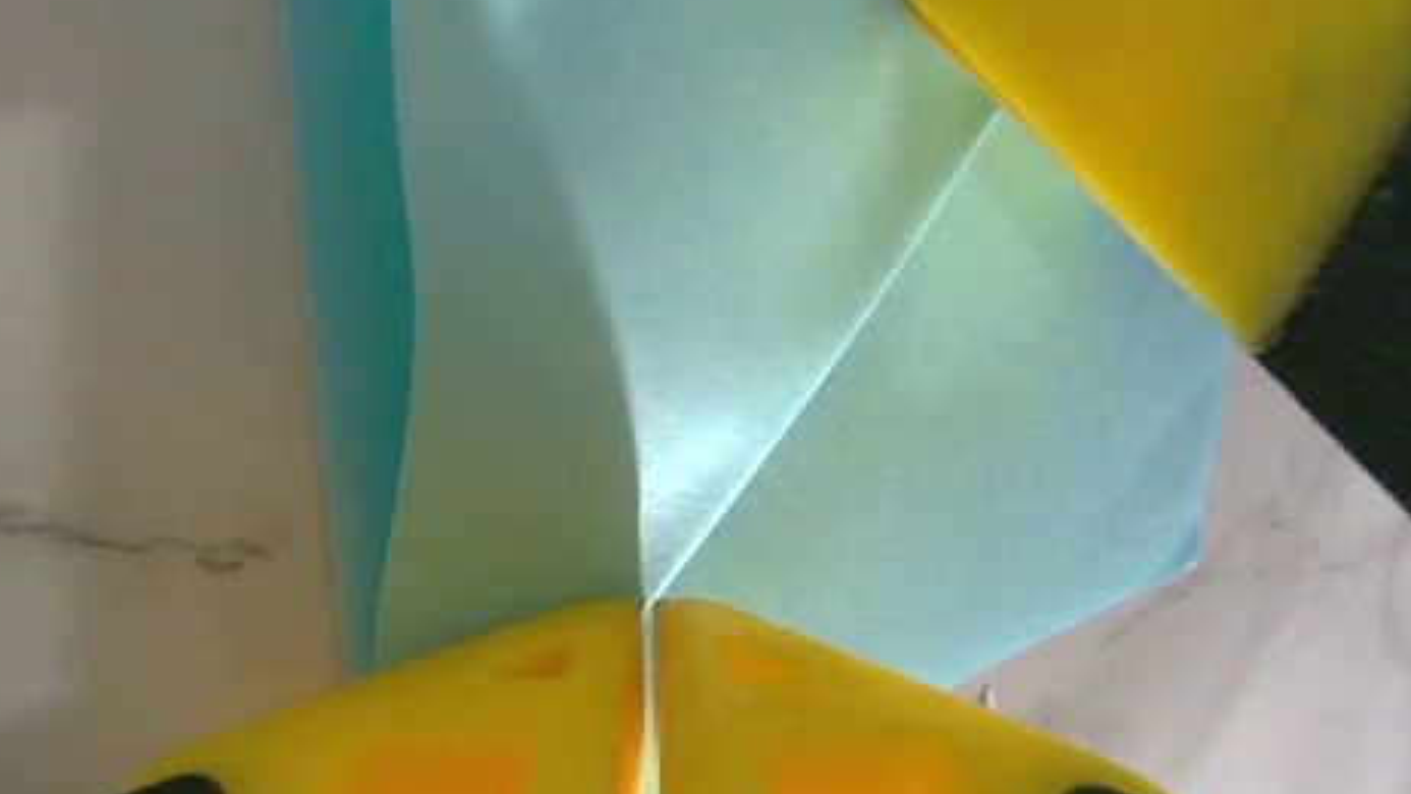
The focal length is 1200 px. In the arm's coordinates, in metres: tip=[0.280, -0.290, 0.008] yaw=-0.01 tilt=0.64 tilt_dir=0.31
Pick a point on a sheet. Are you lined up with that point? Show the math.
Sheet: at (667, 172)
Where the gripper would land if it went straight down: (643, 660)
Gap right in the picture ≈ 0.001 m
Gap up in the picture ≈ 0.040 m
Picture right, in the arm's axes = (cos(yaw), sin(yaw)) = (cos(-0.01), sin(-0.01)) = (1.000, -0.010)
Picture up, in the arm's axes = (-sin(yaw), cos(yaw)) = (0.010, 1.000)
Move = gap right × picture right + gap up × picture up = 0.001 × (1.000, -0.010) + 0.040 × (0.010, 1.000) = (0.001, 0.040) m
New position = tip + move = (0.280, -0.290) + (0.001, 0.040) = (0.281, -0.250) m
Distance to move = √(0.001² + 0.040²) = 0.040 m
Lined up (within 0.02 m)? 0.040 ≥ 0.02, so no
